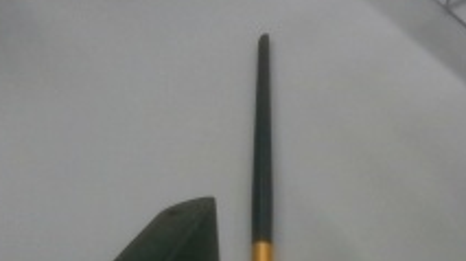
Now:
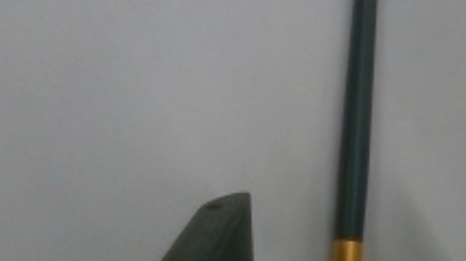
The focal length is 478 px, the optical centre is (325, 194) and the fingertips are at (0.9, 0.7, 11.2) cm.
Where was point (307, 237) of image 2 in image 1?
[233, 241]
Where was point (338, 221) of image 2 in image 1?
[254, 229]
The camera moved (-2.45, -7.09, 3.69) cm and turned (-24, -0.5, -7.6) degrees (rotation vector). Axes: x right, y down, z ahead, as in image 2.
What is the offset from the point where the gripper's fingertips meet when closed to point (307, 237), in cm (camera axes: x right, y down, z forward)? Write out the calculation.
In image 1: (233, 241)
Lens distortion: small
Without the rotation = (233, 241) rotated by (24, 0.5, 7.6) degrees = (241, 22)
Parallax in y = 22 - 237 = -215 px
Pixels from centre = 22 - 194 = -172 px
Depth = (focal length · move down - pixels from centre · move ahead) / parallax = (478 · (-7.09) - (-172) · 3.69) / (-215) = (-3389.02 - (-634.68)) / (-215) = -2754.34 / (-215) = 12.8 cm
Right of the camera = (x - centre x) · depth / focal length = (307 - 325) · 12.8 / 478 = -0.5 cm
Down from the camera = (y - centre y) · depth / focal length = (237 - 194) · 12.8 / 478 = 1.2 cm
From the fingertips = (right, down, depth) - fingertips = (-0.5, 1.2, 12.8) - (0.9, 0.7, 11.2) = (-1.4, 0.5, 1.6) cm
Between the fingers? maybe
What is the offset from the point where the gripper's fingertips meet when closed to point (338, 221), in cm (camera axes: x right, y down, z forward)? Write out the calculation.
In image 1: (254, 229)
Lens distortion: small
Without the rotation = (254, 229) rotated by (24, 0.5, 7.6) degrees = (264, 12)
Parallax in y = 12 - 221 = -209 px
Pixels from centre = 12 - 194 = -182 px
Depth = (focal length · move down - pixels from centre · move ahead) / parallax = (478 · (-7.09) - (-182) · 3.69) / (-209) = (-3389.02 - (-671.58)) / (-209) = -2717.44 / (-209) = 13.0 cm
Right of the camera = (x - centre x) · depth / focal length = (338 - 325) · 13.0 / 478 = 0.4 cm
Down from the camera = (y - centre y) · depth / focal length = (221 - 194) · 13.0 / 478 = 0.7 cm
From the fingertips = (right, down, depth) - fingertips = (0.4, 0.7, 13.0) - (0.9, 0.7, 11.2) = (-0.5, 0.0, 1.8) cm
Between the fingers? no
